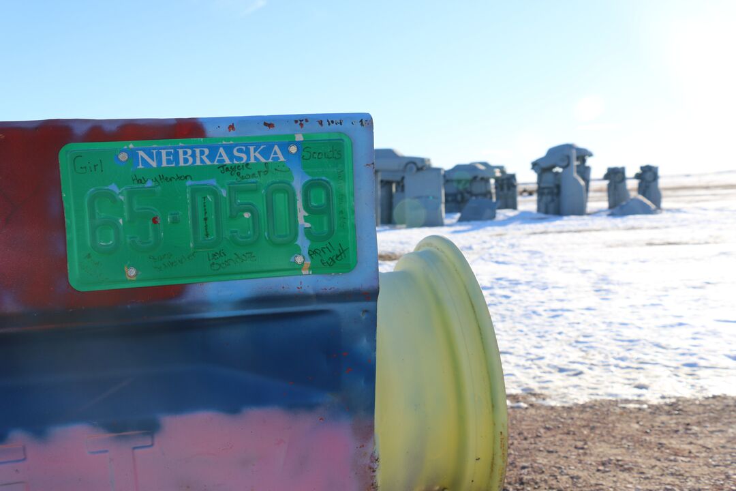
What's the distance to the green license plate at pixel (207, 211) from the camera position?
90 cm

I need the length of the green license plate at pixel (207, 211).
30 cm

